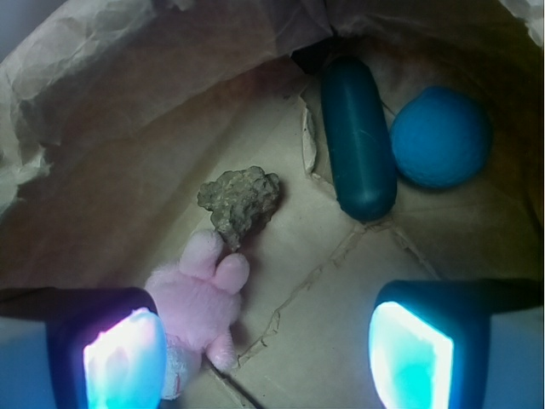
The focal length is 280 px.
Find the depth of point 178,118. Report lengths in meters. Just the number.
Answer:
0.131
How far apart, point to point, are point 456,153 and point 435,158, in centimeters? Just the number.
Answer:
0.8
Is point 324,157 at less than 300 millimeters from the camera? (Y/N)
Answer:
Y
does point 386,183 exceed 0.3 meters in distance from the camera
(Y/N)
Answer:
N
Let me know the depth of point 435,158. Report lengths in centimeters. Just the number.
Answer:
10.5
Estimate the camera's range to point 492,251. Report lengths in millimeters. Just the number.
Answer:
125
